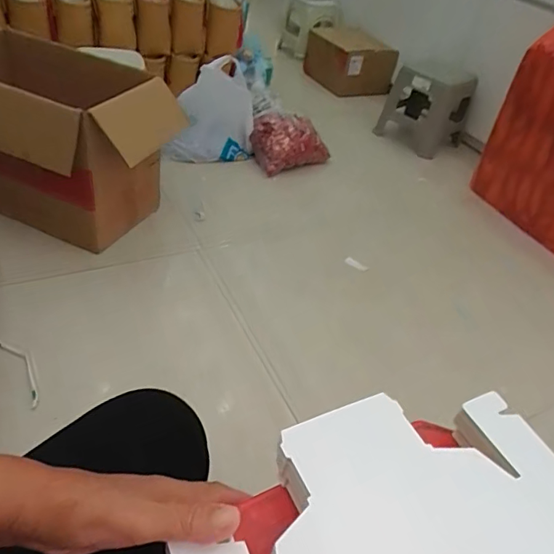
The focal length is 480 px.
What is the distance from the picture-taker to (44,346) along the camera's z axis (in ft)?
4.102

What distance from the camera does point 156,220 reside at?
1.446 metres

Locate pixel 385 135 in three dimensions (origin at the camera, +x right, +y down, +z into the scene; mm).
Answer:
(464, -603, 2070)

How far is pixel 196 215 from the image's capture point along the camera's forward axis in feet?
4.938

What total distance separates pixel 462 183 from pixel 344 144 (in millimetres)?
508

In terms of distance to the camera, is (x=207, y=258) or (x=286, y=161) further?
(x=286, y=161)

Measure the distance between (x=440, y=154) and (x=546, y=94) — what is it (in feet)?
1.796

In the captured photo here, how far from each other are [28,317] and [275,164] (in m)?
0.945

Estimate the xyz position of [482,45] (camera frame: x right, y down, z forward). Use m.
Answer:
(0.798, -0.898, 1.885)

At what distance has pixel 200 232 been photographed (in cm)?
148.3

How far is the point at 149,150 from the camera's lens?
1184 millimetres

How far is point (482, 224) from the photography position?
1.678 meters

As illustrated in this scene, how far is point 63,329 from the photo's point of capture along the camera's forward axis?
126.4cm

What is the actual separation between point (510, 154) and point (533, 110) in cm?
16.1

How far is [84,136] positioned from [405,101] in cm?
142.7

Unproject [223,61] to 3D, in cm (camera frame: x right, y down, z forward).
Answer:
(-17.8, -71.1, 160.2)

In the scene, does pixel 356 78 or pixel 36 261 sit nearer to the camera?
pixel 36 261

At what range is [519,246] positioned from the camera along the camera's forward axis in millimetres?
1620

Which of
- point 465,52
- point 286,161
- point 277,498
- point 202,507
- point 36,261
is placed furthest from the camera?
point 465,52

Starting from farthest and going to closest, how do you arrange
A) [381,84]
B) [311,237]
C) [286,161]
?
[381,84] > [286,161] > [311,237]

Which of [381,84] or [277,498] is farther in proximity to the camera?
[381,84]

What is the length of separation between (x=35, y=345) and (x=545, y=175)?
162.1 centimetres

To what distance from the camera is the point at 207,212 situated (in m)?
1.554
